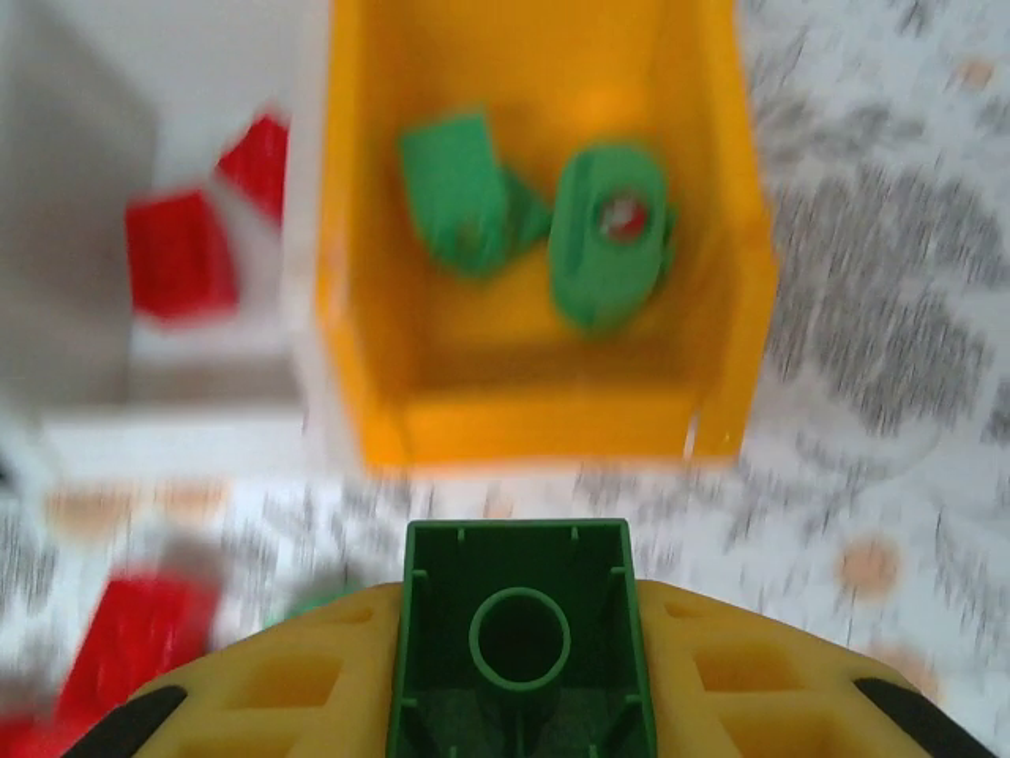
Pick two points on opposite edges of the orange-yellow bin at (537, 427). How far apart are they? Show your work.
Actual size ≈ 13.1 cm
Edge pixels: (286, 239), (770, 239)
Size in pixels = 770 - 286 = 484 px
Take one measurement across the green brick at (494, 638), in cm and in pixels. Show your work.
Actual size ≈ 3.1 cm
Edge pixels: (400, 638), (641, 638)
Size in pixels = 641 - 400 = 241 px
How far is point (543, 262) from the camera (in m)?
0.243
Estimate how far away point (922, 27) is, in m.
0.257
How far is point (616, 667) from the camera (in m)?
0.082
